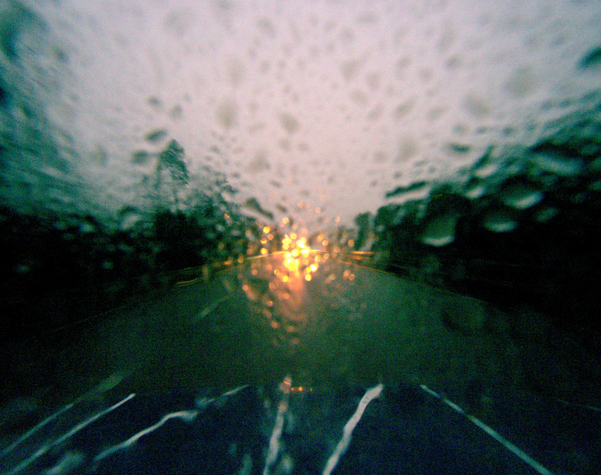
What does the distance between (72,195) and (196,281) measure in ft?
27.8

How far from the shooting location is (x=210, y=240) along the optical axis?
40.0 m

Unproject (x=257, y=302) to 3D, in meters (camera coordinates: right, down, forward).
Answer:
(-1.40, 2.07, 8.23)

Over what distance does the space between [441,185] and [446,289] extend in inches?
1633

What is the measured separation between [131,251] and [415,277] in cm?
2242

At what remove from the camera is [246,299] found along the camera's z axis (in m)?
8.82

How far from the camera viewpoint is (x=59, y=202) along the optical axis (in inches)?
596

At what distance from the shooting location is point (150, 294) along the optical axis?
1069cm

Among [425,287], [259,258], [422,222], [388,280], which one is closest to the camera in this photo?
[425,287]

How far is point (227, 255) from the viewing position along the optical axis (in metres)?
46.1

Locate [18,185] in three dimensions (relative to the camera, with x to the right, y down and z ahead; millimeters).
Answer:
(-14361, -2650, 12900)

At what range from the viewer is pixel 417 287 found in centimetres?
1084

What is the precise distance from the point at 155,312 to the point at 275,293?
4074 millimetres

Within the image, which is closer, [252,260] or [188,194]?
[188,194]

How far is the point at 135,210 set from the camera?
2571cm

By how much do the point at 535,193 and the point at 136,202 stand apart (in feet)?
136

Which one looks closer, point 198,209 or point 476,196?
point 476,196

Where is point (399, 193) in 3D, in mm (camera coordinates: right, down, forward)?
(22435, -9689, 61287)

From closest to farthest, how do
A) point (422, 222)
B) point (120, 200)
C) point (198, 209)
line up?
point (120, 200) → point (198, 209) → point (422, 222)

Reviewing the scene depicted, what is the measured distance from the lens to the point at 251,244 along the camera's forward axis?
60237 millimetres

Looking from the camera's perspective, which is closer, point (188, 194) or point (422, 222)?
point (188, 194)

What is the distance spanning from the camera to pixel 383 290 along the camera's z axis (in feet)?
32.8

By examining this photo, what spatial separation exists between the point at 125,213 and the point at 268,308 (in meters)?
26.8
